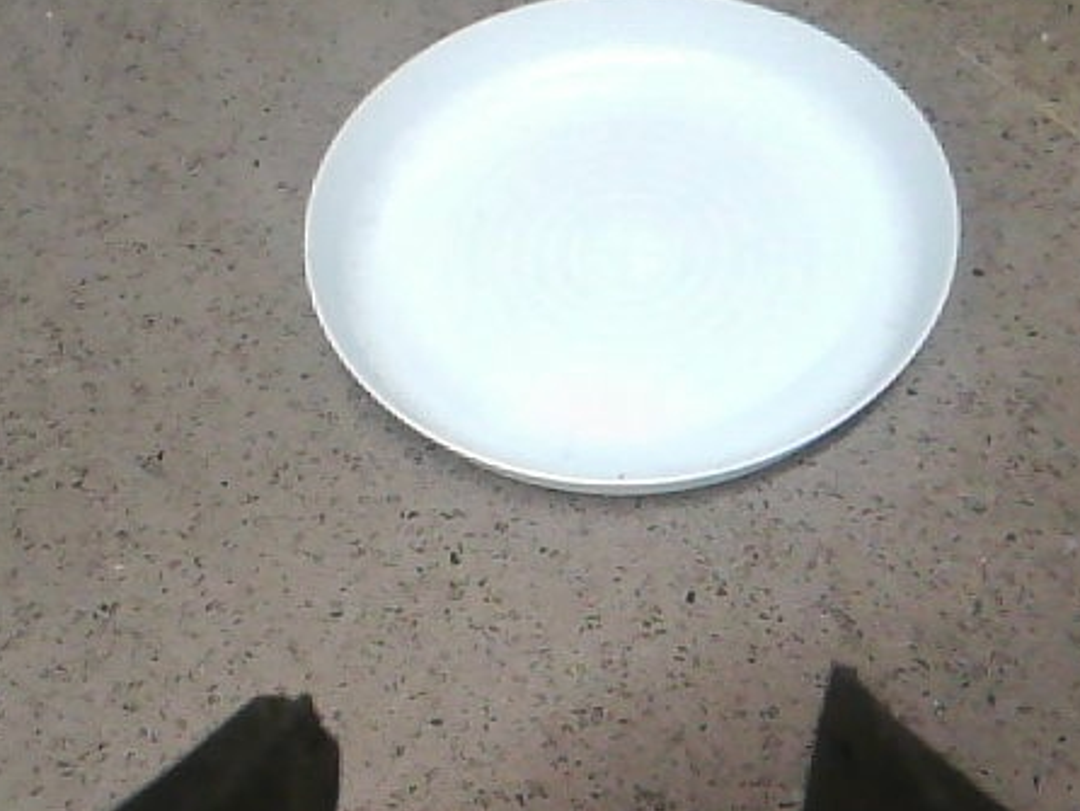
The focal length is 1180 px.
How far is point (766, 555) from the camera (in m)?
0.303
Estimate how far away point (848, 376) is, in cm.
31.8
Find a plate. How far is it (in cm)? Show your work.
Location: (630, 238)
Opposite edges: (306, 242), (957, 242)
Span in pixels = 957 - 306 = 651 px
Real span ≈ 18.3 cm
Depth = focal length * real span / span in pixels = 1180 * 18.3 / 651 = 33.2 cm
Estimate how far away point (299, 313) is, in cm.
35.3
